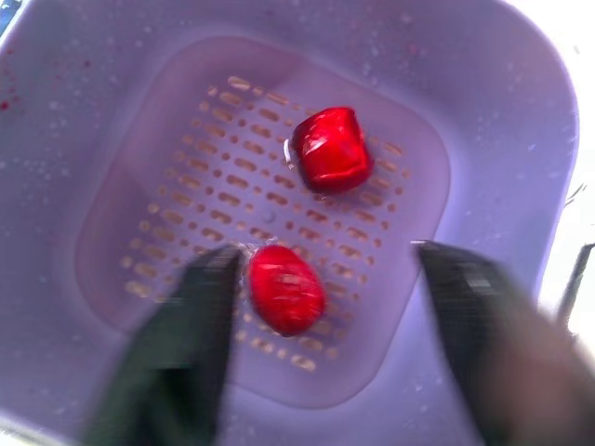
closer to viewer the spot at pixel x=459, y=340 vs the spot at pixel x=373, y=335 - The spot at pixel x=459, y=340
estimated depth of the spot at pixel x=402, y=74 - 141mm
the spot at pixel x=134, y=57 depth value - 136mm
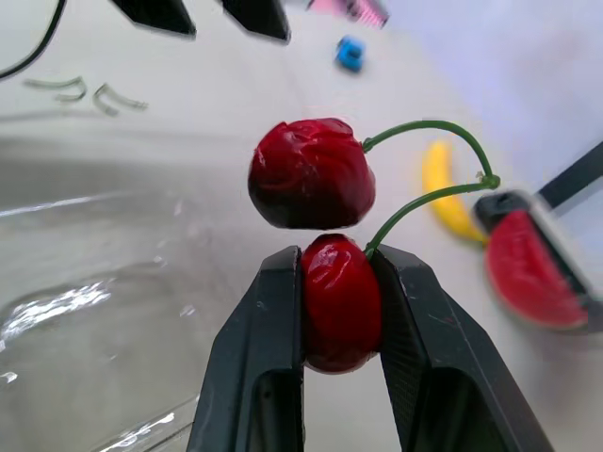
closer to viewer the spot at pixel x=541, y=229 vs the spot at pixel x=272, y=335 - The spot at pixel x=272, y=335
estimated depth of the spot at pixel x=54, y=111 - 351mm
the spot at pixel x=24, y=394 depth value - 222mm
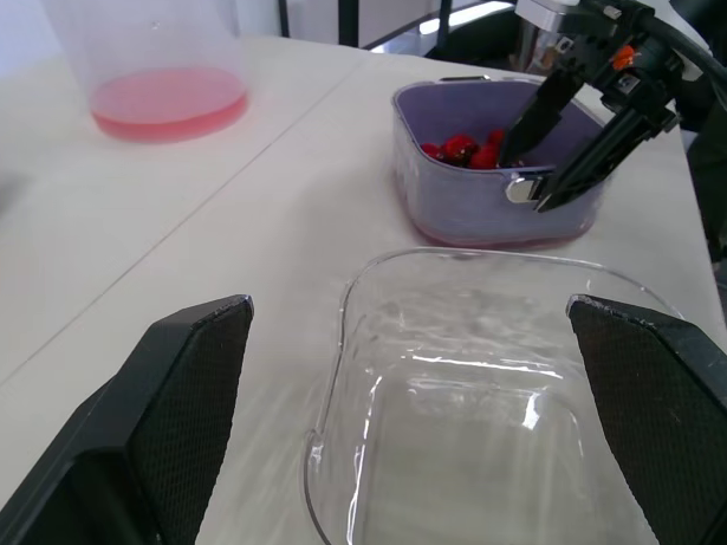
closer to viewer the spot at pixel x=358, y=533 vs the spot at pixel x=57, y=312 - The spot at pixel x=358, y=533
estimated depth of the spot at pixel x=526, y=468 - 220mm
the spot at pixel x=502, y=213 depth value - 307mm
